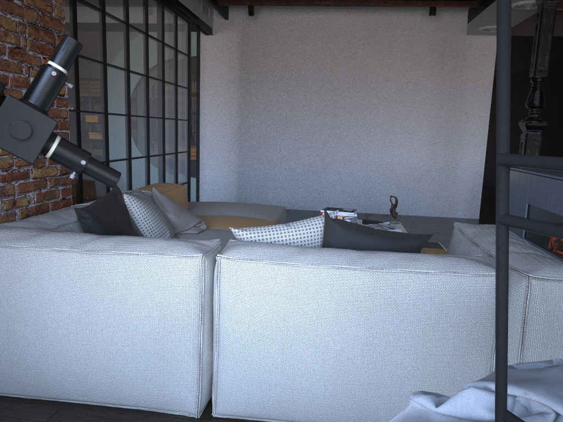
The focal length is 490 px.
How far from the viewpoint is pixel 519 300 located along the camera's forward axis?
168 cm

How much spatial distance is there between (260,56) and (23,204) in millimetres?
4787

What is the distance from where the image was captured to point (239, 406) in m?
1.84

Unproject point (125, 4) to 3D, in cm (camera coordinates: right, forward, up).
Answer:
(-129, 404, 174)

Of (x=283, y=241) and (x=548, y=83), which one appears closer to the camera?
(x=283, y=241)

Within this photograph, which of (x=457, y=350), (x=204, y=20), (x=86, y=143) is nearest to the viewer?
(x=457, y=350)

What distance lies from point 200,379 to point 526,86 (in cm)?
937

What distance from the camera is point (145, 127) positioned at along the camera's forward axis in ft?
15.1

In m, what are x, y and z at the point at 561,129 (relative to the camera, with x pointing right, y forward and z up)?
(4.42, 7.70, 1.33)

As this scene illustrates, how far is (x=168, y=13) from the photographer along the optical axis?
5.04 metres

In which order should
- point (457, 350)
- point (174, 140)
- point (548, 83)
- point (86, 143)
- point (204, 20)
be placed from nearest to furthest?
point (457, 350), point (86, 143), point (174, 140), point (204, 20), point (548, 83)

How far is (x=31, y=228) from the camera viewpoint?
2027 millimetres

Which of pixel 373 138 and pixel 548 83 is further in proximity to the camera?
pixel 548 83

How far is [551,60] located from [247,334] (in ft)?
27.6

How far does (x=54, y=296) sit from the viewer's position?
1829mm

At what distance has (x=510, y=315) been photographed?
1.72m

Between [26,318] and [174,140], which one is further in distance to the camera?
[174,140]

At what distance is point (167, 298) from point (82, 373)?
1.50 feet

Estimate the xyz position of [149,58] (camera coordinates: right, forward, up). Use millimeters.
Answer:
(-1247, 4597, 1468)

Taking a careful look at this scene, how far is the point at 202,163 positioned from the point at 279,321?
551 cm

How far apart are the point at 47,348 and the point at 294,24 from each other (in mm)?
5729

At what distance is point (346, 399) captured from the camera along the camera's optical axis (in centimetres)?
176

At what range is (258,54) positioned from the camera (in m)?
6.68
